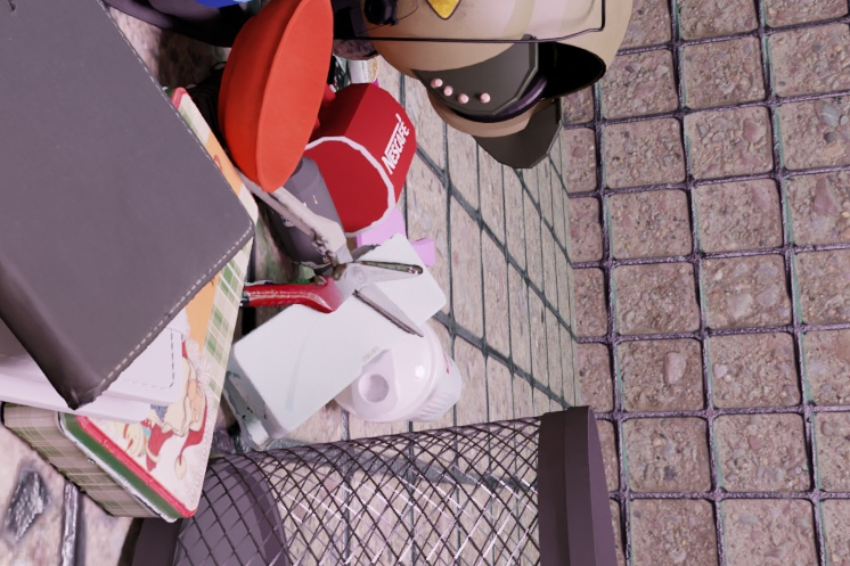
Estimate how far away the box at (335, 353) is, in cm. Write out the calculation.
Opposite edges: (232, 411), (429, 272)
True size parallel to the image plane ≈ 16.4 cm
Size in pixels = √((429 - 232)² + (411 - 272)²) = 241 px
Focal length ≈ 1050 px
Depth = focal length × true size / size in pixels = 1050 × 16.4 / 241 = 71.5 cm
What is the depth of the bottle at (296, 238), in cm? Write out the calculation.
Opposite edges: (305, 157), (320, 268)
True size parallel to the image plane ≈ 8.2 cm
Size in pixels = √((320 - 305)² + (268 - 157)²) = 112 px
Depth = focal length × true size / size in pixels = 1050 × 8.2 / 112 = 76.9 cm
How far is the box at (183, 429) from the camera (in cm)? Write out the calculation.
Opposite edges: (181, 90), (123, 516)
True size parallel to the image plane ≈ 22.2 cm
Size in pixels = √((181 - 123)² + (516 - 90)²) = 430 px
Depth = focal length × true size / size in pixels = 1050 × 22.2 / 430 = 54.2 cm
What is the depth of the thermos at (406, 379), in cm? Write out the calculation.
Opposite edges: (338, 405), (440, 340)
True size parallel to the image plane ≈ 10.3 cm
Size in pixels = √((440 - 338)² + (405 - 340)²) = 121 px
Depth = focal length × true size / size in pixels = 1050 × 10.3 / 121 = 89.4 cm
